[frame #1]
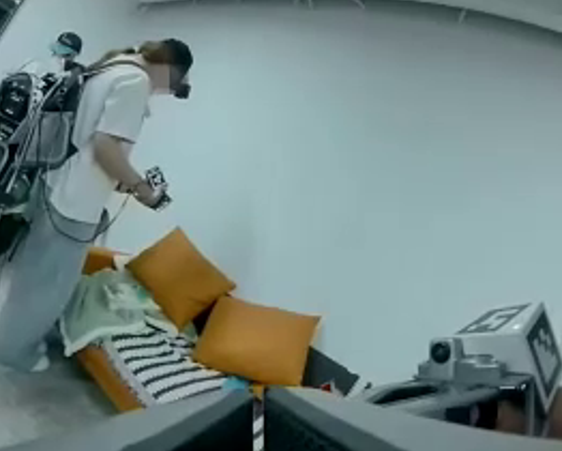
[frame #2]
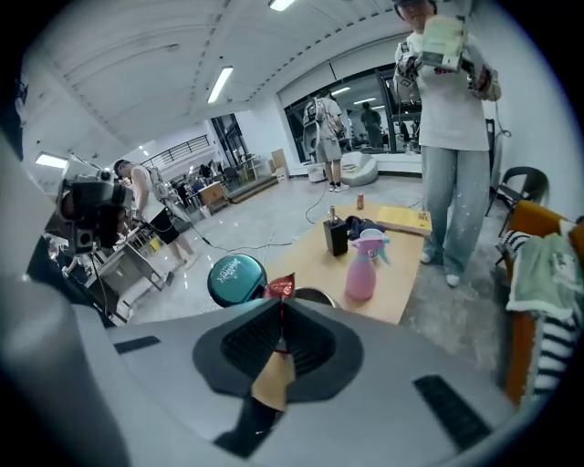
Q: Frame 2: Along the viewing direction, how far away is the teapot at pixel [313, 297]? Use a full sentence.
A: From where the picture was taken, the teapot at pixel [313, 297] is about 0.7 ft away.
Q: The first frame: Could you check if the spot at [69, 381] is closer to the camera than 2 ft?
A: no
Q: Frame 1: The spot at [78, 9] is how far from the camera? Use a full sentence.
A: Measured from the camera, the spot at [78, 9] is 8.0 ft away.
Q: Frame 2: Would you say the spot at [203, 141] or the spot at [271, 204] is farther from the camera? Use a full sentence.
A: As for the spot at [203, 141] and the spot at [271, 204], the farther away is the spot at [203, 141].
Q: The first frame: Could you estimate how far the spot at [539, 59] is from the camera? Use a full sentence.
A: From the lens, the spot at [539, 59] is about 4.7 ft away.
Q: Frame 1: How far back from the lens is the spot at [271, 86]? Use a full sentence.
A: The camera sees the spot at [271, 86] at a depth of 6.6 ft.
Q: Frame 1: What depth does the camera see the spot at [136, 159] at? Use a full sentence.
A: The camera is separated from the spot at [136, 159] by 7.6 ft.
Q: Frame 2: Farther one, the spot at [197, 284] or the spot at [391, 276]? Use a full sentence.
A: Between the spot at [197, 284] and the spot at [391, 276], the one lying at greater depth is the spot at [197, 284].
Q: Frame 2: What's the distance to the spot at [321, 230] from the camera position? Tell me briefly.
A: The spot at [321, 230] is at a depth of 2.2 ft.
